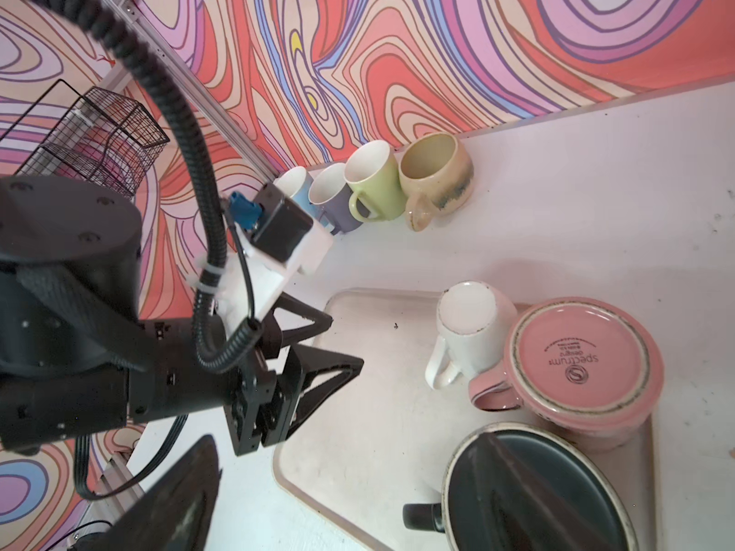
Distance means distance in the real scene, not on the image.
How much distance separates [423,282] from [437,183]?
0.13 m

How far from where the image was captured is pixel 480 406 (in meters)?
0.31

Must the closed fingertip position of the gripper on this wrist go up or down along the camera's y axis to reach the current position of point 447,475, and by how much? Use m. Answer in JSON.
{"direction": "down", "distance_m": 0.082}

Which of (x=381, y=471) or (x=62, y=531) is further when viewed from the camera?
(x=62, y=531)

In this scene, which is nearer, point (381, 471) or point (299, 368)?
point (299, 368)

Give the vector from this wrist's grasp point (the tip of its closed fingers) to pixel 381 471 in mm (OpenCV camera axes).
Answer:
(23, 157, 258)

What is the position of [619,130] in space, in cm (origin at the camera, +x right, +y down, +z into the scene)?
(31.7, -17.2, 42.0)

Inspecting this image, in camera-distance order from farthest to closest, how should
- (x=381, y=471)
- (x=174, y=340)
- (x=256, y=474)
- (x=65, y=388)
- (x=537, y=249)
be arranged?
1. (x=256, y=474)
2. (x=537, y=249)
3. (x=381, y=471)
4. (x=174, y=340)
5. (x=65, y=388)

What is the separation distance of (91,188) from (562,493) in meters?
0.29

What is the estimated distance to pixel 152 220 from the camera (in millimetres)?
647

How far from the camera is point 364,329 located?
1.491ft

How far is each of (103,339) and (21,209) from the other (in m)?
0.05

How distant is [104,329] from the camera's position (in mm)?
115

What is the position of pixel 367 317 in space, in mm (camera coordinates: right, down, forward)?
(-3, 59, 461)

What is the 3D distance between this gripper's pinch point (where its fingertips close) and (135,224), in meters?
0.12

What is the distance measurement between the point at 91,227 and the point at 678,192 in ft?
1.64

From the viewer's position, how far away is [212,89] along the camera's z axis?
698mm

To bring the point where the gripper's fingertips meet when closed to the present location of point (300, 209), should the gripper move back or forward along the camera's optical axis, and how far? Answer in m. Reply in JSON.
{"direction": "forward", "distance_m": 0.071}

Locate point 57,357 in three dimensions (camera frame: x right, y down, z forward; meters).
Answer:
(-0.124, 0.031, 0.112)

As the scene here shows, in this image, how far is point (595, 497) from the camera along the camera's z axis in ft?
0.61

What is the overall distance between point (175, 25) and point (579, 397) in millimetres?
851

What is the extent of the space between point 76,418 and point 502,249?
43.0cm

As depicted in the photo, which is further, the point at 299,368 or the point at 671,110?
the point at 671,110

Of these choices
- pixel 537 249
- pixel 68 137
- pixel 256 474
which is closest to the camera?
pixel 537 249

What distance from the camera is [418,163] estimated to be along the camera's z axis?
47.2cm

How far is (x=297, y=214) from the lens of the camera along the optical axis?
0.16 metres

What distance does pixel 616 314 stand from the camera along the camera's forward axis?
22.0cm
